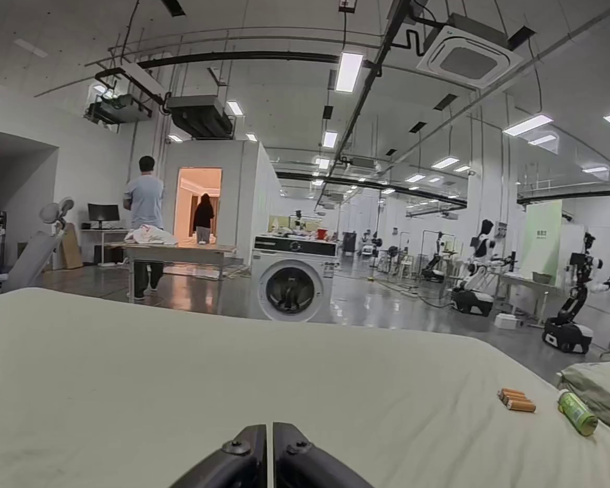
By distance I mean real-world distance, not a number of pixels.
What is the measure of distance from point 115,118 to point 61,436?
7282 mm

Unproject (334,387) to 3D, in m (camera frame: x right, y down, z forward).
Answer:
(0.067, 0.290, 0.557)

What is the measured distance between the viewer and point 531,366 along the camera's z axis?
7.182ft

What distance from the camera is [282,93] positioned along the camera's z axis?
819.6cm

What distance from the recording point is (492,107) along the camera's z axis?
6.189 m

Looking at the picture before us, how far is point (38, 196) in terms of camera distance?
13.415ft

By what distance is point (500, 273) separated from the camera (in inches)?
173.01

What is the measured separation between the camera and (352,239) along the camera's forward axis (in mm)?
7747

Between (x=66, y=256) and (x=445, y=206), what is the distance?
30.263 ft

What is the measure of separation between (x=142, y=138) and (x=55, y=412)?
7.287 m

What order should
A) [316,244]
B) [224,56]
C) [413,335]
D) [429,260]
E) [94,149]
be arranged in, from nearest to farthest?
[413,335], [316,244], [224,56], [94,149], [429,260]

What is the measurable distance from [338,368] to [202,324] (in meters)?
0.456

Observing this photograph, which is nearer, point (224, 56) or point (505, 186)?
point (224, 56)

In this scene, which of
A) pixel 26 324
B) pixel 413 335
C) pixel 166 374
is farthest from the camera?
pixel 413 335

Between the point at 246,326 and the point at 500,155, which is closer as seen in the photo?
the point at 246,326

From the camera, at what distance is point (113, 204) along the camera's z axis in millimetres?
5862

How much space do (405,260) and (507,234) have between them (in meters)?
2.793

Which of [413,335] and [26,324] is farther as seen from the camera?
[413,335]

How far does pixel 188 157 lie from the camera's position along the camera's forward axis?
6.903 meters

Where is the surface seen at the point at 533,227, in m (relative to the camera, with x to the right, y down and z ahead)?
(4.247, -0.514, 4.546)

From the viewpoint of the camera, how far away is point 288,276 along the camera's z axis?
2153 mm

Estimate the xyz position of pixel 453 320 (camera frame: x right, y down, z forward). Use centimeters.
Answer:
(212.0, 100.0, 378.1)

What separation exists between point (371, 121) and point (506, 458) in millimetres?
9310
